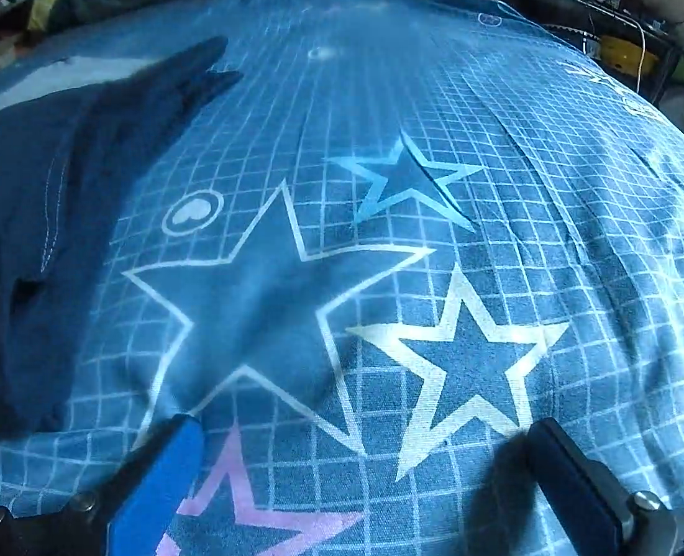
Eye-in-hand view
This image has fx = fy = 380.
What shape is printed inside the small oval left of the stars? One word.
Heart

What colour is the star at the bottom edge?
The star at the bottom edge is light purple.

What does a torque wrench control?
How tightly a fastener is turned

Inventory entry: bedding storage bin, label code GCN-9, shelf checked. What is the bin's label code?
The bin's label code is GCN-9.

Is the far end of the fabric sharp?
No, the far end of the fabric looks hazy and soft.

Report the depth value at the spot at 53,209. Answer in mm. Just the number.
127

